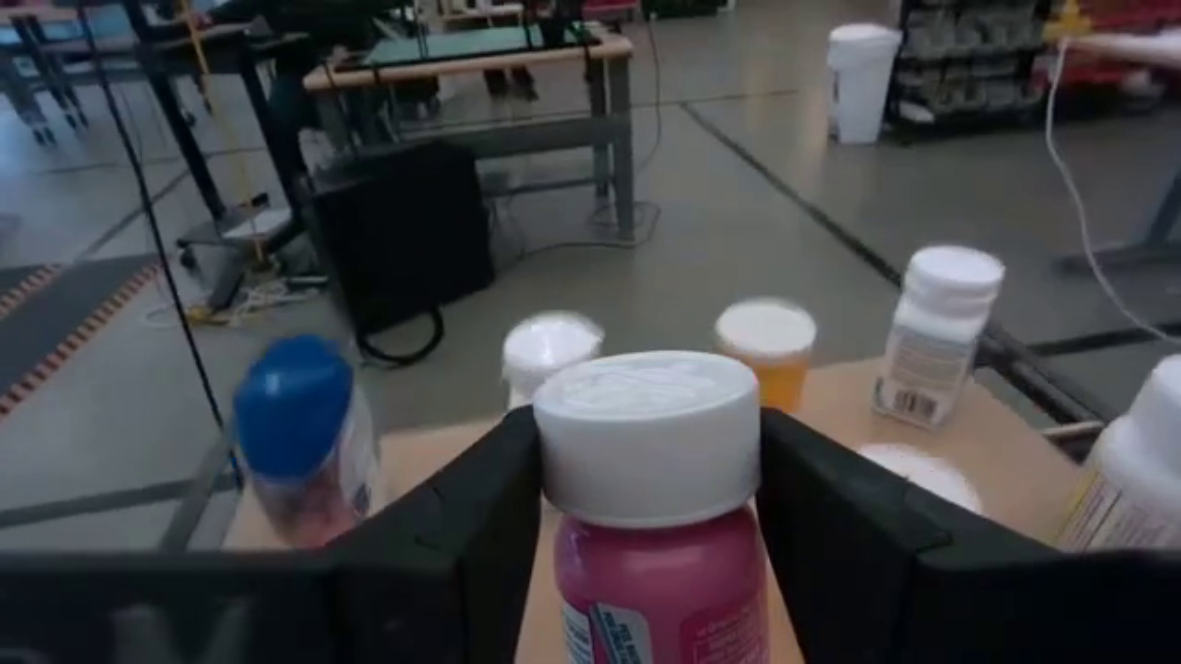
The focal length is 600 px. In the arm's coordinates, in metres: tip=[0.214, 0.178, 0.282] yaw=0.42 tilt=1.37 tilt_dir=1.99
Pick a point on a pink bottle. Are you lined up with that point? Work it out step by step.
Pink bottle: pixel (659, 556)
Where the gripper would land if it went straight down: (649, 441)
Offset right in the picture ≈ 0.000 m
Offset up in the picture ≈ -0.027 m
Picture right, in the arm's axes = (cos(yaw), sin(yaw)) = (cos(0.42), sin(0.42)) = (0.913, 0.408)
Picture up, in the arm's axes = (-sin(yaw), cos(yaw)) = (-0.408, 0.913)
Move = offset right × picture right + offset up × picture up = 0.000 × (0.913, 0.408) + (-0.027) × (-0.408, 0.913) = (0.011, -0.025) m
New position = tip + move = (0.214, 0.178) + (0.011, -0.025) = (0.225, 0.153) m
Distance to move = √(0.011² + (-0.025)²) = 0.027 m
Lined up (within 0.02 m)? 0.027 ≥ 0.02, so no
